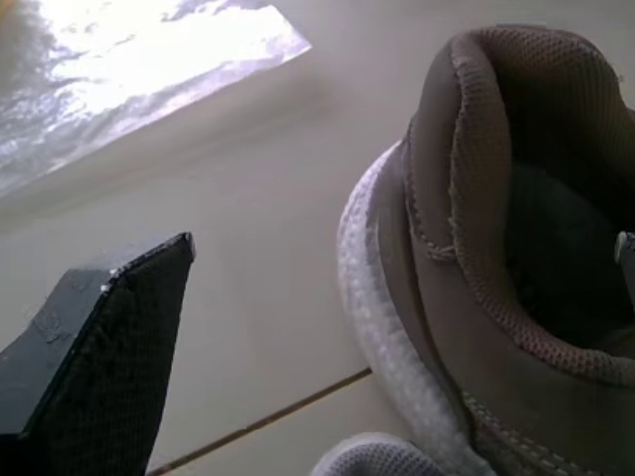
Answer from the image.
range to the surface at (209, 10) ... 27.6 cm.
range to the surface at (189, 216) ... 22.4 cm.
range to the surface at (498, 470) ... 13.6 cm.
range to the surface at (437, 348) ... 14.1 cm.
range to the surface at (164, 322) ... 8.9 cm.
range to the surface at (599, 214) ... 14.5 cm.
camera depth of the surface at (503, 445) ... 12.7 cm.
